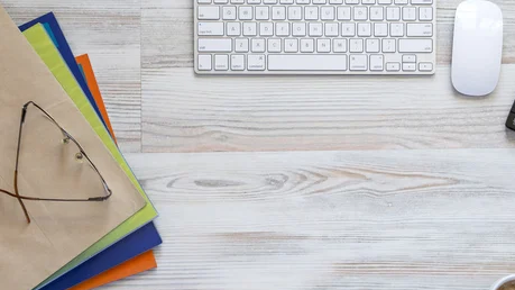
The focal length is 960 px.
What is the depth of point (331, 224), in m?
1.12
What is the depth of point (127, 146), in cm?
110.9
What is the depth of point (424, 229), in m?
1.12
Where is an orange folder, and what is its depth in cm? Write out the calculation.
Location: (129, 264)
Opposite edges: (86, 55), (107, 282)
Size in pixels = √((107 − 86)² + (282 − 55)²) = 228 px
True size ≈ 26.2 cm
Depth = focal length × true size / size in pixels = 960 × 26.2 / 228 = 110.3 cm
